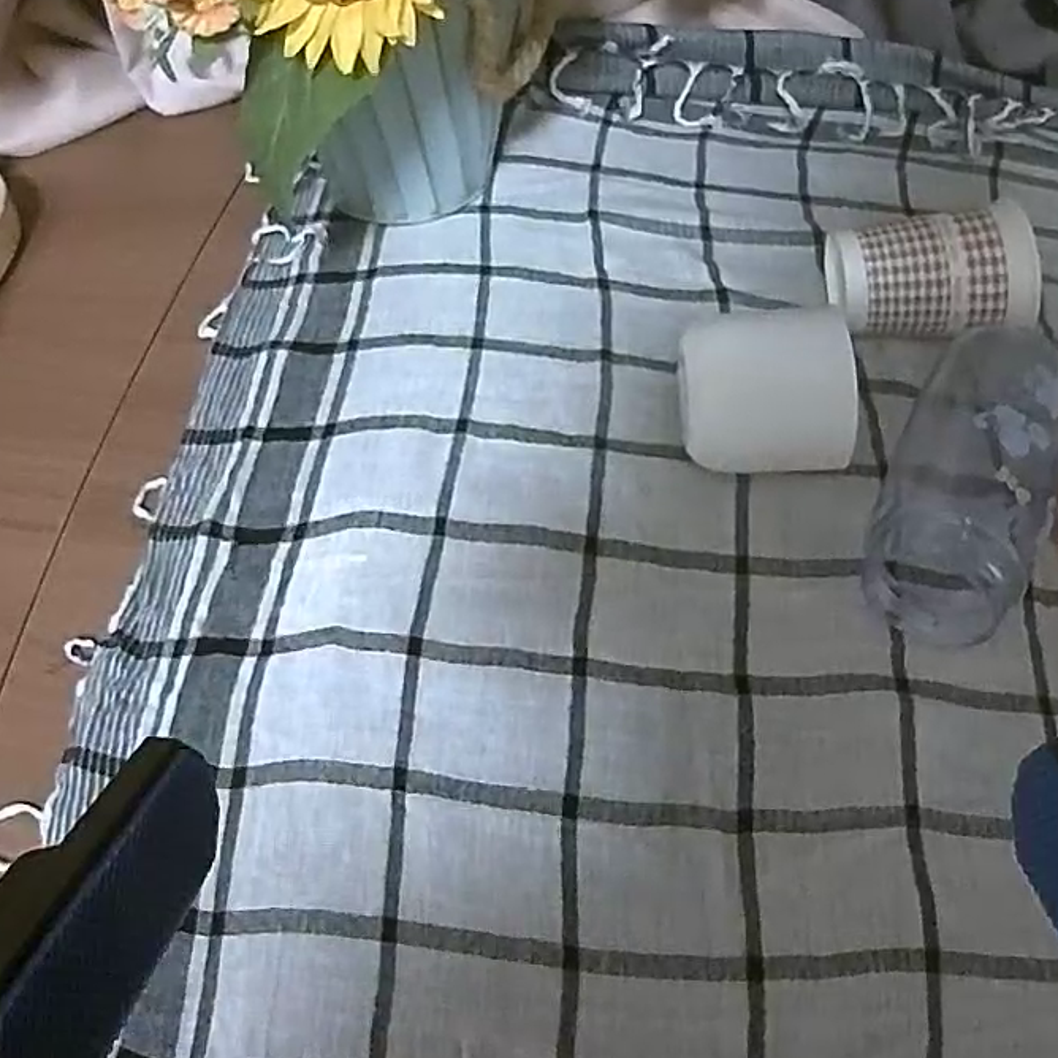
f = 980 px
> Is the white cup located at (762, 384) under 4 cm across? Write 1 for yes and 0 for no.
0
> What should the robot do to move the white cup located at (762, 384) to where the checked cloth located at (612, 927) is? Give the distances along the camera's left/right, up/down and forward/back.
Left by 5.8 cm, down by 18.1 cm, back by 7.9 cm
